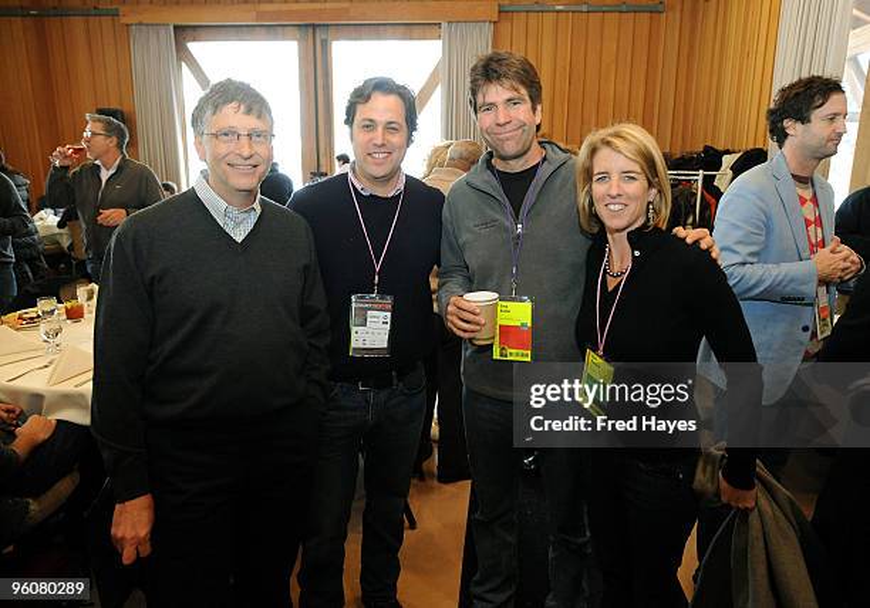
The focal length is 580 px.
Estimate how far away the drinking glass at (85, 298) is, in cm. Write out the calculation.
Opposite edges: (86, 284), (86, 316)
Real size ≈ 17.3 cm
Size in pixels = 316 - 284 = 32 px
Distance = focal length · real size / size in pixels = 580 · 17.3 / 32 = 313.6 cm
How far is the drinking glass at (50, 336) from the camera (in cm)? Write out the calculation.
Opposite edges: (52, 315), (52, 354)
Real size ≈ 15.7 cm
Size in pixels = 354 - 315 = 39 px
Distance = focal length · real size / size in pixels = 580 · 15.7 / 39 = 233.5 cm
